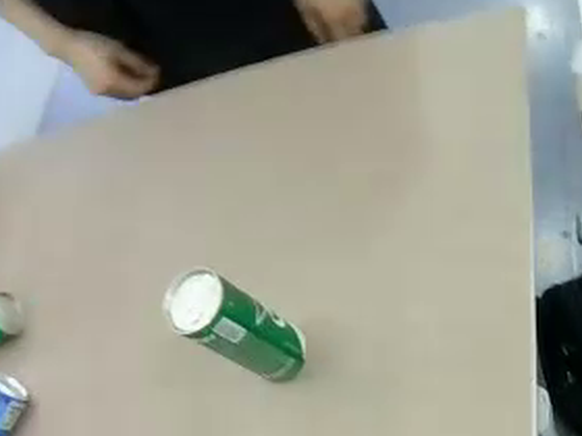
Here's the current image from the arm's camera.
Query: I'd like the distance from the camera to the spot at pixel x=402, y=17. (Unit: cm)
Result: approx. 209 centimetres
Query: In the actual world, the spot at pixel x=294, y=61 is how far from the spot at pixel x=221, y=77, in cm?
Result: approx. 10 centimetres
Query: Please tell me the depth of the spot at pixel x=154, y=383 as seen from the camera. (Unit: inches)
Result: approx. 28 inches
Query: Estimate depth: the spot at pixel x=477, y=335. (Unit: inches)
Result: approx. 23 inches
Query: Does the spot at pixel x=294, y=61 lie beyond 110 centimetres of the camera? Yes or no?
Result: no
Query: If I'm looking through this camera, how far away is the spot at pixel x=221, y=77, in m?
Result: approx. 0.88 metres
